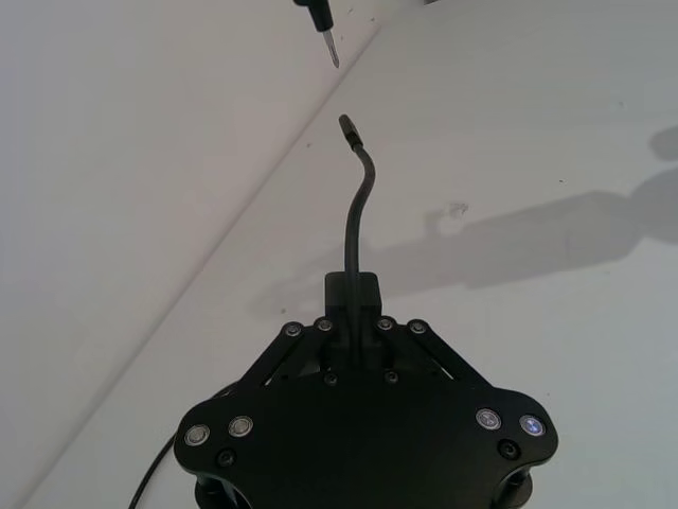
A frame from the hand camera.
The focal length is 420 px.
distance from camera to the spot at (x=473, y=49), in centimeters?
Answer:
52.6 centimeters
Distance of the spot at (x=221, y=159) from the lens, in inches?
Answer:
21.2 inches
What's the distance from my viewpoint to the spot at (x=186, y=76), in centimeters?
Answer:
48.5 centimeters
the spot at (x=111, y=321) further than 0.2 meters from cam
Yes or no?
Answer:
yes
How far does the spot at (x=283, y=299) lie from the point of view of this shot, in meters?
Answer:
0.406 meters
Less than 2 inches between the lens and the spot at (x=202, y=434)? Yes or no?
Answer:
no
